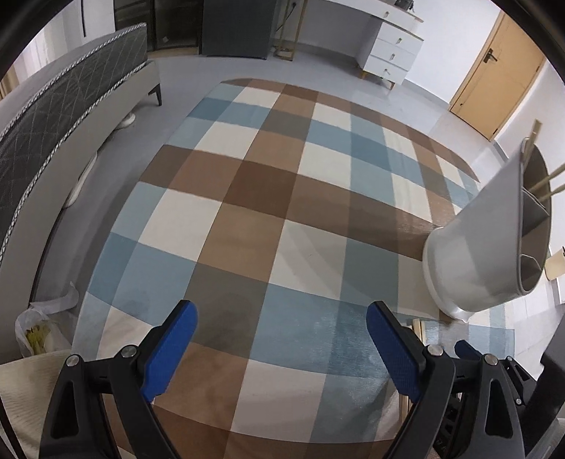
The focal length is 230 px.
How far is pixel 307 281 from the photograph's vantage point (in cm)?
18.8

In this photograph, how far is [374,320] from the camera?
0.323 ft

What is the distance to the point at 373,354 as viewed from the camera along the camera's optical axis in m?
0.16

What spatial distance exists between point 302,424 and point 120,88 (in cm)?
93.5

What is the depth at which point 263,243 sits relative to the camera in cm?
19.8

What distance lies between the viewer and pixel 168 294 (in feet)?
0.53

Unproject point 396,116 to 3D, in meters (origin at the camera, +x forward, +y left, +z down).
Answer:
(1.171, -0.711, -0.721)

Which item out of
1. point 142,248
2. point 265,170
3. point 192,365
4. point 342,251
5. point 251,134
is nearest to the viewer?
point 192,365

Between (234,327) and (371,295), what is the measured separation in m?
0.12

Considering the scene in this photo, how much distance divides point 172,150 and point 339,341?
0.27 m

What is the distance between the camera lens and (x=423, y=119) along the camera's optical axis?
1.30 meters

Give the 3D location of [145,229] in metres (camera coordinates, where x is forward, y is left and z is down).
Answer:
(0.184, 0.128, -0.002)

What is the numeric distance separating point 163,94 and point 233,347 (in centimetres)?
124.0

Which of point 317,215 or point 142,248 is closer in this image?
point 142,248

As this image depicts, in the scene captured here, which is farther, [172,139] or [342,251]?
[172,139]

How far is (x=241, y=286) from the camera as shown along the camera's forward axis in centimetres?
17.6

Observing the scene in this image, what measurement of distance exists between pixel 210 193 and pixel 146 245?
0.263 feet

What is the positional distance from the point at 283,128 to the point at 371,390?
1.035 ft

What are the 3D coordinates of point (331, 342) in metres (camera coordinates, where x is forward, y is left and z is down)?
(0.164, -0.040, 0.091)

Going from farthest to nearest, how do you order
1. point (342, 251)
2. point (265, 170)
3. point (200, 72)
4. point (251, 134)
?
1. point (200, 72)
2. point (251, 134)
3. point (265, 170)
4. point (342, 251)

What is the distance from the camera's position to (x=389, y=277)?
0.664ft

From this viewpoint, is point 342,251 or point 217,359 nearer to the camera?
point 217,359

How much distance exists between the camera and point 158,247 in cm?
17.9
